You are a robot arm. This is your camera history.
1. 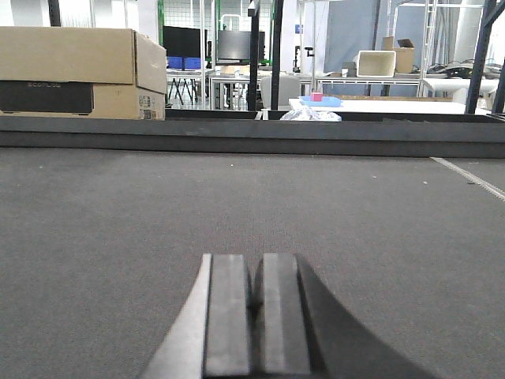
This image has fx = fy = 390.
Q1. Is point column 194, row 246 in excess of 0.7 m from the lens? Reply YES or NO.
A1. NO

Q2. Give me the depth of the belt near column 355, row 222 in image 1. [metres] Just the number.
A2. 0.581

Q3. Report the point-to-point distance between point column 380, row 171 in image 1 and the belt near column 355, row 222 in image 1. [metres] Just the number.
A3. 0.281

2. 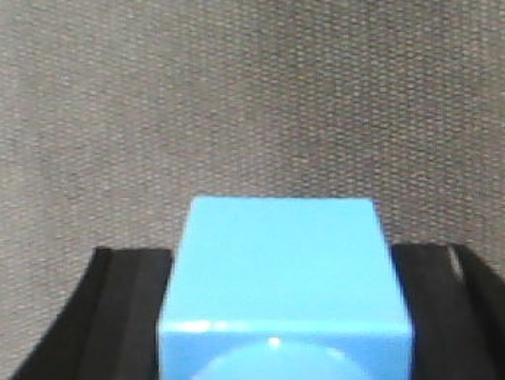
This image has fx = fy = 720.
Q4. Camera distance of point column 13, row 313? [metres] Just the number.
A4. 0.221

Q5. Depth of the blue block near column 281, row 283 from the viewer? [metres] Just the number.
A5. 0.092

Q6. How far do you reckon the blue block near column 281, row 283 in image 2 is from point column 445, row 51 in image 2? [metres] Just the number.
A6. 0.121

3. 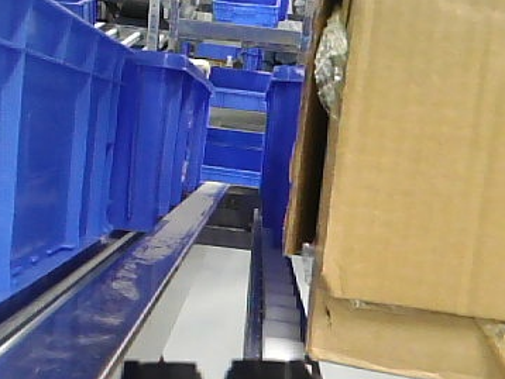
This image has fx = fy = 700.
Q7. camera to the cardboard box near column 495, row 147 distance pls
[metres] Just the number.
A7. 0.324

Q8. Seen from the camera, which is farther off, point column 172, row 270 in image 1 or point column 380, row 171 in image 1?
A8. point column 380, row 171 in image 1

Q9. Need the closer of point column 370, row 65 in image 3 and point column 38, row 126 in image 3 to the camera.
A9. point column 370, row 65 in image 3

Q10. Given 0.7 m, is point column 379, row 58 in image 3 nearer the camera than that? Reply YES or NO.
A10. YES

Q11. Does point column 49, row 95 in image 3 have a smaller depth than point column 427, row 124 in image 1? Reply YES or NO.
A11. YES

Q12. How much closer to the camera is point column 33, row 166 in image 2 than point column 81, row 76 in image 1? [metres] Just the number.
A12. 0.737

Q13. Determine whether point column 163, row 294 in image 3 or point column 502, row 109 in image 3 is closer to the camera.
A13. point column 502, row 109 in image 3

